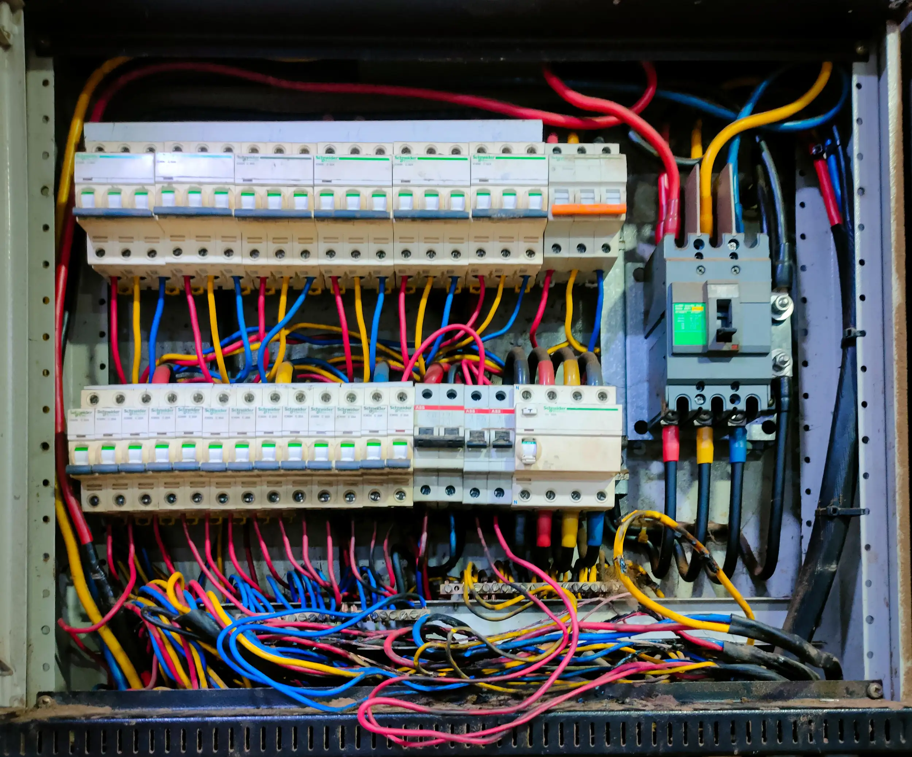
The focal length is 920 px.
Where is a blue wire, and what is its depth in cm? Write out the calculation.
Position in the image: (156, 325)
Endpoints: (149, 382), (163, 276)
Size in the image = √((163 − 149)² + (382 − 276)²) = 107 px
Actual size ≈ 7.4 cm
Depth = focal length × actual size ÷ size in the image = 920 × 7.4 ÷ 107 = 63.6 cm
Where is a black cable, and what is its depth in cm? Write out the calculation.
Position in the image: (776, 491)
Endpoints: (758, 578), (789, 378)
Size in the image = √((789 − 758)² + (578 − 378)²) = 202 px
Actual size ≈ 14.3 cm
Depth = focal length × actual size ÷ size in the image = 920 × 14.3 ÷ 202 = 65.1 cm
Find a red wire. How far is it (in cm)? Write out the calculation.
Position in the image: (377, 88)
Endpoints: (117, 79), (641, 107)
Size in the image = √((641 − 117)² + (107 − 79)²) = 525 px
Actual size ≈ 36.9 cm
Depth = focal length × actual size ÷ size in the image = 920 × 36.9 ÷ 525 = 64.7 cm
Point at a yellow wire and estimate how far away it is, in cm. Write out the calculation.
Position in the image: (87, 594)
Endpoints: (54, 491), (130, 687)
Size in the image = √((130 − 54)² + (687 − 491)²) = 210 px
Actual size ≈ 13.9 cm
Depth = focal length × actual size ÷ size in the image = 920 × 13.9 ÷ 210 = 60.9 cm
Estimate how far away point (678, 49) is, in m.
0.616
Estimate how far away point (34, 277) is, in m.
0.591
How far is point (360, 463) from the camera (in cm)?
60.1
